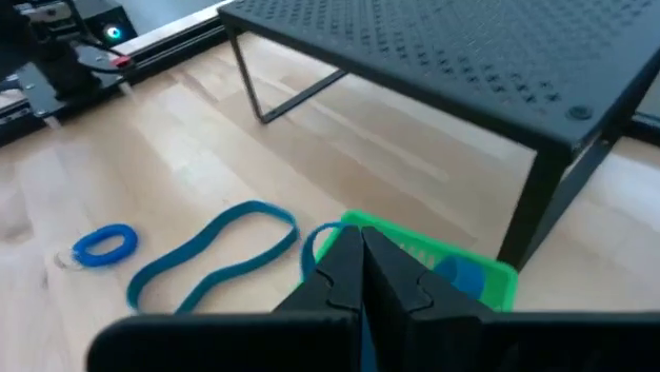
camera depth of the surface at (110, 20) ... 2.043 m
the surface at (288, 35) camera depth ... 0.261 m
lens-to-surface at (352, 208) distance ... 0.312 m
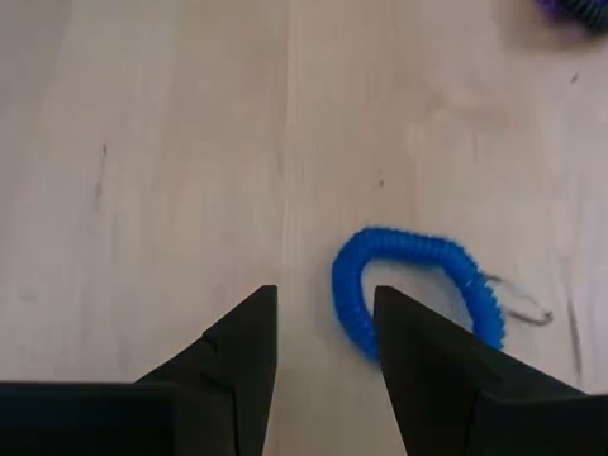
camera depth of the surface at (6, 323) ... 0.145 m
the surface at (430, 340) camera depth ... 0.075 m
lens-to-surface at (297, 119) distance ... 0.200 m
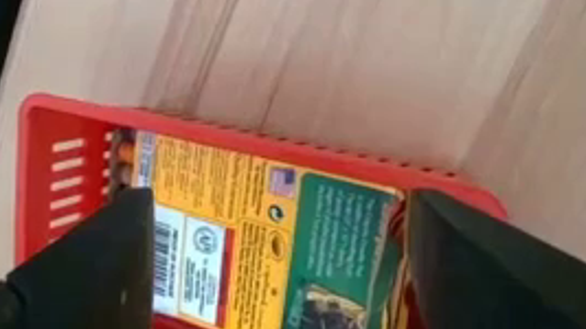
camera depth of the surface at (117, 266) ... 0.080 m
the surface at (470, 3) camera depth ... 0.225 m
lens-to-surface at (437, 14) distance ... 0.229 m
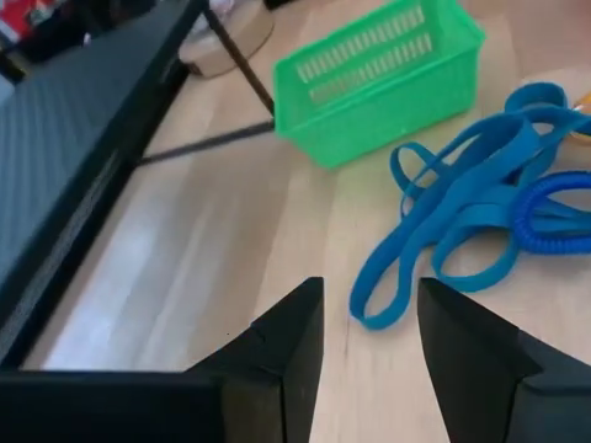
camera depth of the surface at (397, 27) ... 0.447 m
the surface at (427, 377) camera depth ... 0.258 m
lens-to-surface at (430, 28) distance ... 0.443 m
